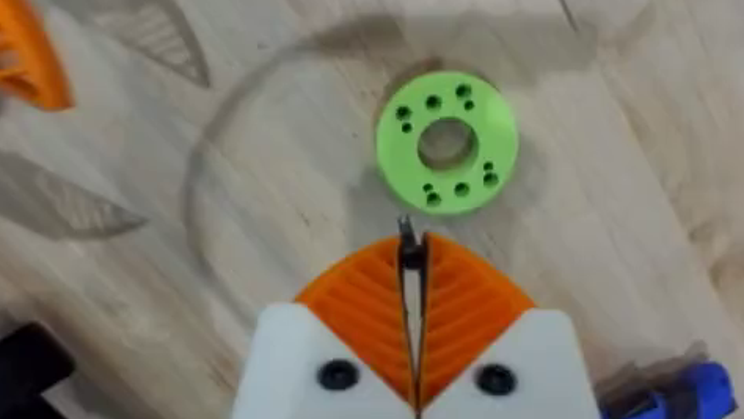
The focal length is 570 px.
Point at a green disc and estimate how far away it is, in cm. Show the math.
Position in the image: (446, 96)
Edges: (446, 71), (446, 214)
Size in pixels = 214 - 71 = 143 px
True size ≈ 8.8 cm
Distance from the camera = focal length × true size / size in pixels = 570 × 8.8 / 143 = 35.1 cm
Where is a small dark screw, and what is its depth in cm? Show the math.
Position in the image: (338, 372)
Edges: (317, 375), (358, 375)
Size in pixels = 358 - 317 = 41 px
True size ≈ 1.0 cm
Distance from the camera = focal length × true size / size in pixels = 570 × 1.0 / 41 = 13.9 cm
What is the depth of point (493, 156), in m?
0.357
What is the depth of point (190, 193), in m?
0.373
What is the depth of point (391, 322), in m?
0.166
